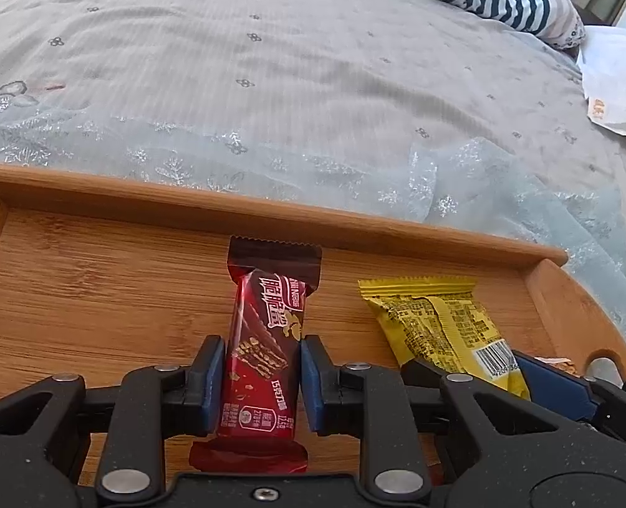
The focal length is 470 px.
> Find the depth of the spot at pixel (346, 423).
Close to 0.102 m.
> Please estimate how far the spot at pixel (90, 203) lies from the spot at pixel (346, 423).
Straight line: 0.150 m.
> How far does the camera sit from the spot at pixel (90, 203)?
About 0.188 m.
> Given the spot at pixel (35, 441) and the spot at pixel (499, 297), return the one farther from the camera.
The spot at pixel (499, 297).
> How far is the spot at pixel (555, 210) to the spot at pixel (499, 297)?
My estimate is 0.141 m.
